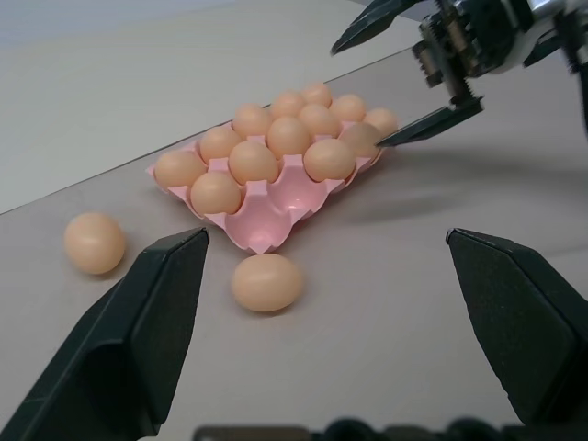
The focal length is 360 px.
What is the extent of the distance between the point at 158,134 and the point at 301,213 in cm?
20.7

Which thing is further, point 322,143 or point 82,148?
point 82,148

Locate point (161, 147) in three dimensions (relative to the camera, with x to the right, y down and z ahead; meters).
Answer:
(-0.135, -0.076, 0.367)

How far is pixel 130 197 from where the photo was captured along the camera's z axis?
0.310m

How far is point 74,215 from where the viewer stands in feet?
0.955

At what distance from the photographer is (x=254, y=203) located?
28.1 cm

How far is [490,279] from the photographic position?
0.084m

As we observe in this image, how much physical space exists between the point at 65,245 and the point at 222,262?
104mm

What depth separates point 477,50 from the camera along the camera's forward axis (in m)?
0.232

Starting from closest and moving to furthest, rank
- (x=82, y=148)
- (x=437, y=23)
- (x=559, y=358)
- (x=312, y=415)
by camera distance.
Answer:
(x=559, y=358)
(x=312, y=415)
(x=437, y=23)
(x=82, y=148)

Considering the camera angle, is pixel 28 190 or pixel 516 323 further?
pixel 28 190

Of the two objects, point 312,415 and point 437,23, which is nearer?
point 312,415

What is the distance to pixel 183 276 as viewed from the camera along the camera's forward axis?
0.266ft

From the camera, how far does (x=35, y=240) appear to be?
269 millimetres

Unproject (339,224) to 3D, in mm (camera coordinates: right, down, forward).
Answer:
(38, 2, 302)

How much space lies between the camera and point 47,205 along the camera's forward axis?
297 millimetres

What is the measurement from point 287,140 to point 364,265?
0.129 m

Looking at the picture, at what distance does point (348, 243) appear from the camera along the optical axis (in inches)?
11.30

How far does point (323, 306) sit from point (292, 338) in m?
0.032

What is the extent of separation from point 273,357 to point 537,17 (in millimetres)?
260

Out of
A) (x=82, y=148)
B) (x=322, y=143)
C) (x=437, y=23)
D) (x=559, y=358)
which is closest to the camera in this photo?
(x=559, y=358)

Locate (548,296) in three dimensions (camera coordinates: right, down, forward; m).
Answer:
(0.047, 0.014, 0.065)

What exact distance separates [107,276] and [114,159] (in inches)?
5.74
